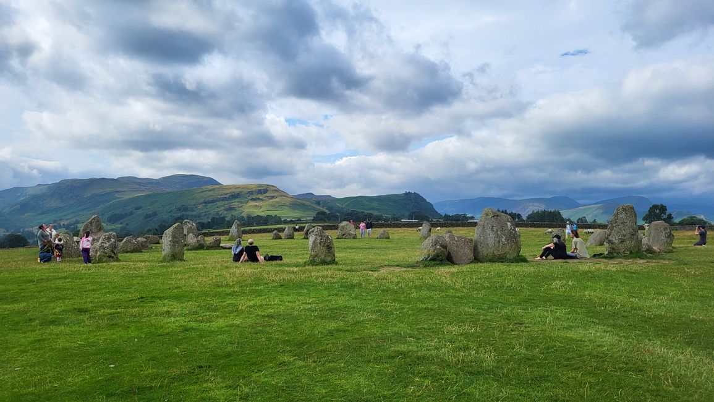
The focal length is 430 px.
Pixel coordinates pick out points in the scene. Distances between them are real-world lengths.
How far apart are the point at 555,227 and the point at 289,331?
59.3 m

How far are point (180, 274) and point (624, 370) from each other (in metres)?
15.6

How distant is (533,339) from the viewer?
841 cm

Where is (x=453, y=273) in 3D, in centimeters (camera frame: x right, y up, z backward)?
(378, -285, -1681)

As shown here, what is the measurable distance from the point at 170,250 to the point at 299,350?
17946 millimetres

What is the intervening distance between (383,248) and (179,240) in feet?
50.6

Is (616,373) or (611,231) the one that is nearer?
(616,373)

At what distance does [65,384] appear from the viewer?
21.5 ft

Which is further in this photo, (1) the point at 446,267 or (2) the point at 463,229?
(2) the point at 463,229

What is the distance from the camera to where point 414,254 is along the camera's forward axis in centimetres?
2642

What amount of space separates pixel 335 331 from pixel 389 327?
3.88 ft

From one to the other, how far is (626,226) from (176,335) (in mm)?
21925

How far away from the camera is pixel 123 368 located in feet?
23.4

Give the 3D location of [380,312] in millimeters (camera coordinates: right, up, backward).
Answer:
(579, -2750, -10578)

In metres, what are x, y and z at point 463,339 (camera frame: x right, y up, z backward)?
(2.08, -2.71, -8.38)

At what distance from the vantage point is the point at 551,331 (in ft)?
29.1

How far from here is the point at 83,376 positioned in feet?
22.4

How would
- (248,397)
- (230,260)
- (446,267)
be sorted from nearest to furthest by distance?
(248,397), (446,267), (230,260)

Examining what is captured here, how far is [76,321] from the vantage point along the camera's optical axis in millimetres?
10086

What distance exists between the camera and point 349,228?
47.2m

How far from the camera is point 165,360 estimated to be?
748 cm

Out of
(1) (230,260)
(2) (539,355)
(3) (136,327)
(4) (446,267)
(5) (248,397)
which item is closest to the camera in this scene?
(5) (248,397)
